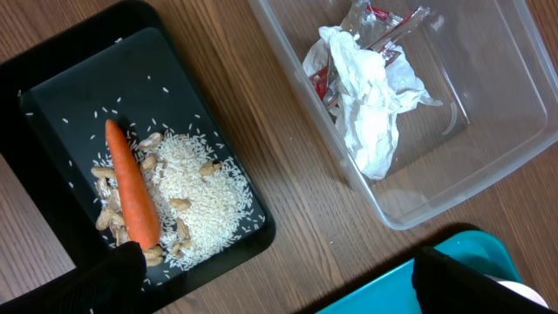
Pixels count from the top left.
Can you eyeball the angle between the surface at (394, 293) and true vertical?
89°.
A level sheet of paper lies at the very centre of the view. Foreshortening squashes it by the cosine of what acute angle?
5°.
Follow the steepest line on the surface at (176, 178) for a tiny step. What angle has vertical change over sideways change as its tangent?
3°.
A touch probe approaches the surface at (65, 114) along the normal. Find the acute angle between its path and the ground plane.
89°.
